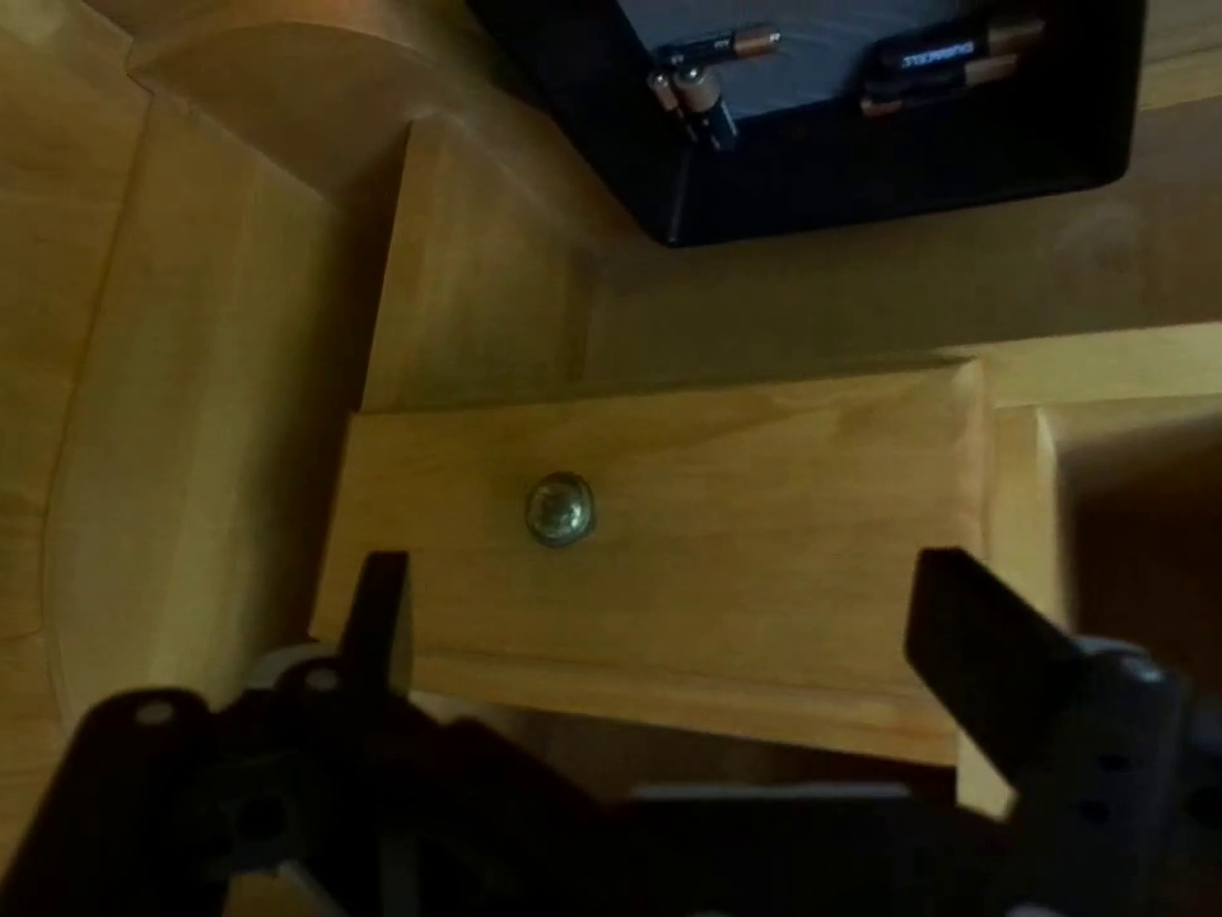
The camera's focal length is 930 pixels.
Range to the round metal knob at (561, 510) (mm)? 257 millimeters.
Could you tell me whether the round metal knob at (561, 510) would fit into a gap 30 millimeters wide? Yes.
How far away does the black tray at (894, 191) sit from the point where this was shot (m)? 0.350 meters.
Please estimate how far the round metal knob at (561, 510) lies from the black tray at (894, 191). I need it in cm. 19.7 centimeters.
